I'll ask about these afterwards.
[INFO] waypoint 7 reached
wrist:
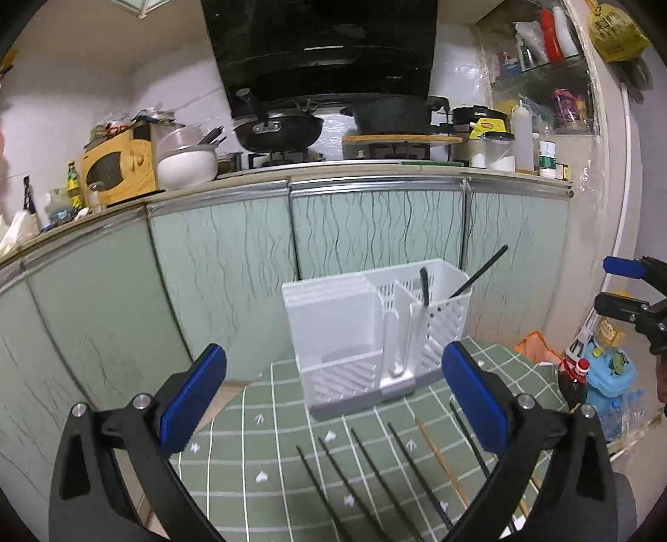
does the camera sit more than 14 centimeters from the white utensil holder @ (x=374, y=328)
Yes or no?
yes
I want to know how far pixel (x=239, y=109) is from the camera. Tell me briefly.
96.1 centimeters or so.
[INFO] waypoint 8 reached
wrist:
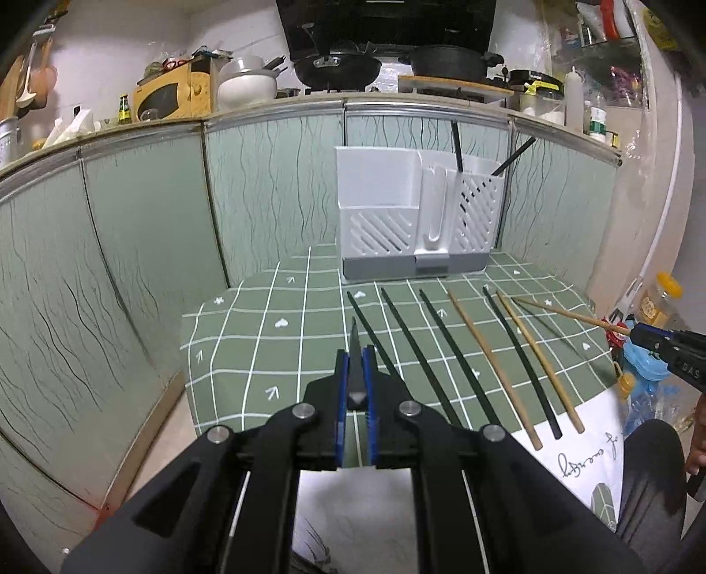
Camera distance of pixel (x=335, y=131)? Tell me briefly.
About 62.3 centimeters from the camera.
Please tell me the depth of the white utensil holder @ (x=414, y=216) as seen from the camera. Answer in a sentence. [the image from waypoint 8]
It's about 34.0 centimeters away.
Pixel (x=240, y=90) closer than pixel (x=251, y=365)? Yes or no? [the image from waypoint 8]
no
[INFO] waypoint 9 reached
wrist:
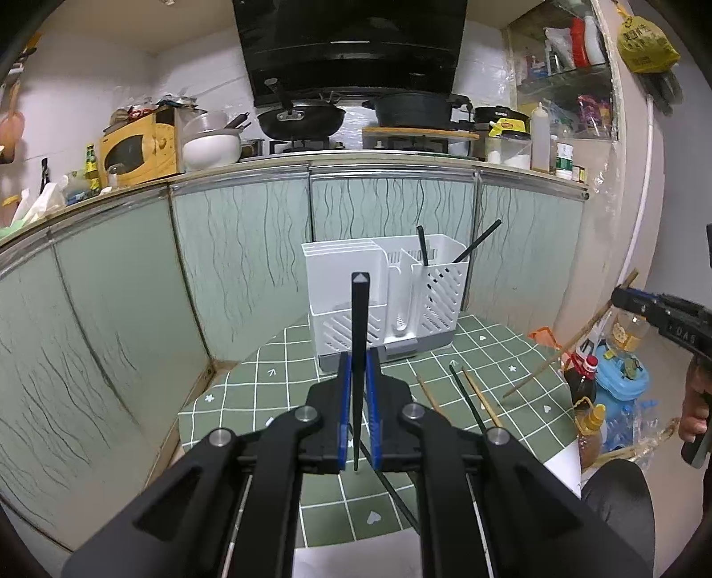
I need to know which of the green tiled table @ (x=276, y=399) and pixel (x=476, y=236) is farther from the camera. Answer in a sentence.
Pixel (x=476, y=236) is further away.
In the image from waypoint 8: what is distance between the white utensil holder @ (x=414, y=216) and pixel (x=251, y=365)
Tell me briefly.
~26.7 centimeters
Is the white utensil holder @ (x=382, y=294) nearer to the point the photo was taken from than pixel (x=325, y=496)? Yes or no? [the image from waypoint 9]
no
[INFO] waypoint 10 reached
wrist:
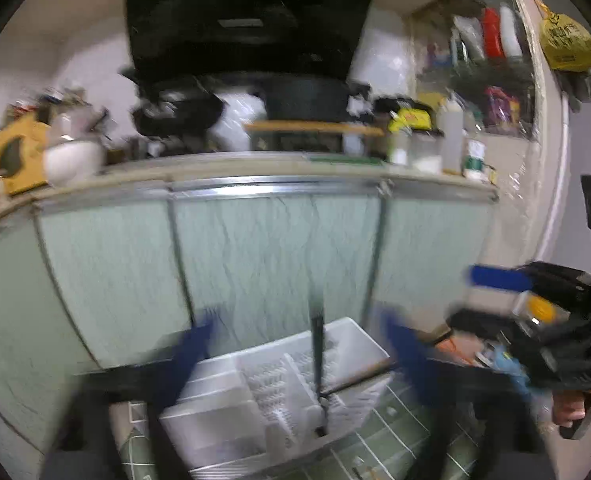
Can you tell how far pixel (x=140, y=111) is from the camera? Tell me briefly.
About 50.1 centimeters from the camera.
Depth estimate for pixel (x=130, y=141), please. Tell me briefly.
Looks like 70.6 centimeters.
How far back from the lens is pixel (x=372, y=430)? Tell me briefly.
Maybe 26.7 centimeters.
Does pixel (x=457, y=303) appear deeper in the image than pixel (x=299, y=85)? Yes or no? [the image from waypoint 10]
yes
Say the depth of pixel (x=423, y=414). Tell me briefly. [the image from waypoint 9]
7.6 centimeters.
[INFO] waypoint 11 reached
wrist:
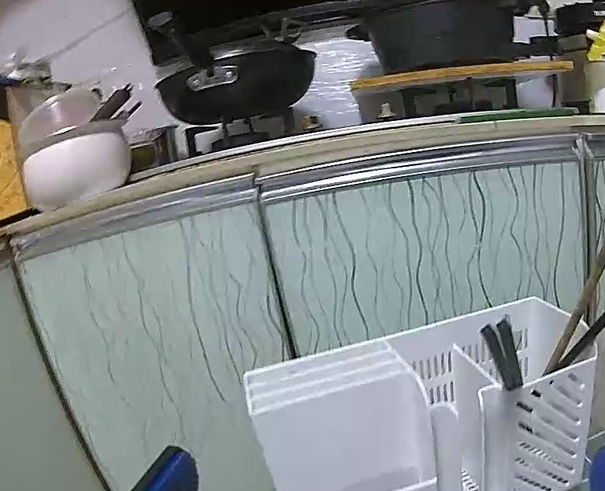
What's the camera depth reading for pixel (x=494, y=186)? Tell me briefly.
Approximately 59.8 centimeters.
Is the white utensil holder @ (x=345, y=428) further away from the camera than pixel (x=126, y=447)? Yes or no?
no
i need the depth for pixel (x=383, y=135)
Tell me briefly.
Somewhere near 60.7 centimeters.
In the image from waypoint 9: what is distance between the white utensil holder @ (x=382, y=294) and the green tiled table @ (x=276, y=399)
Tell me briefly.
Around 21.3 centimeters, point to point.
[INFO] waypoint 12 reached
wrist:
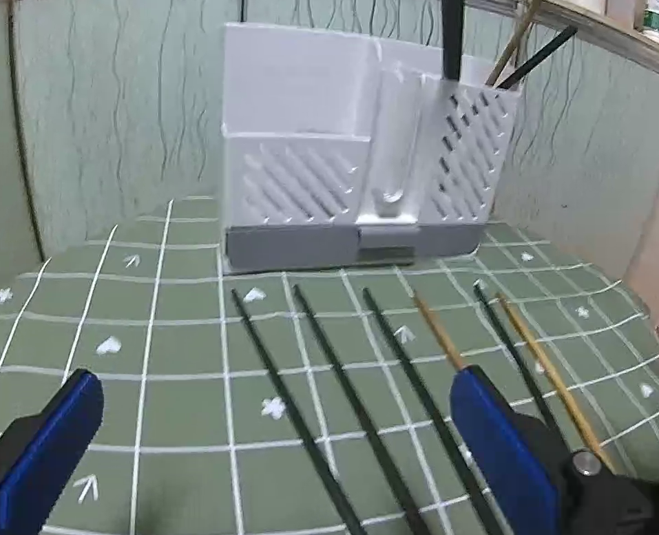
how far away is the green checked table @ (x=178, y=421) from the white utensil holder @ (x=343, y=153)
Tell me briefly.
Roughly 20.7 centimeters in a straight line.
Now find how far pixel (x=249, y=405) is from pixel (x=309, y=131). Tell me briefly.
19.1 centimeters or so.
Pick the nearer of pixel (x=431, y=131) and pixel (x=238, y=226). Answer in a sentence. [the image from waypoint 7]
Pixel (x=238, y=226) is nearer.
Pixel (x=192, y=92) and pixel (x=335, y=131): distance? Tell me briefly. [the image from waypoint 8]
Estimated: 68.3 centimeters.
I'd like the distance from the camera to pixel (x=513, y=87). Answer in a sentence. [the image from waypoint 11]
Its depth is about 85.9 centimeters.
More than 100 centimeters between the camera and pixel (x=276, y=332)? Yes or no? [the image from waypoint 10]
no
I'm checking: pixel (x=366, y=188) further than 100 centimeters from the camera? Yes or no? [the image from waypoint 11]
no
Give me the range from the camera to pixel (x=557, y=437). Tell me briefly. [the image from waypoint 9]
About 26.3 centimeters.
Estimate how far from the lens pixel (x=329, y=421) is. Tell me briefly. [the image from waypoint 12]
21.9 centimeters.
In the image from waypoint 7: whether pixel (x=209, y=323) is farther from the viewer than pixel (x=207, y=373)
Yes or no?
yes
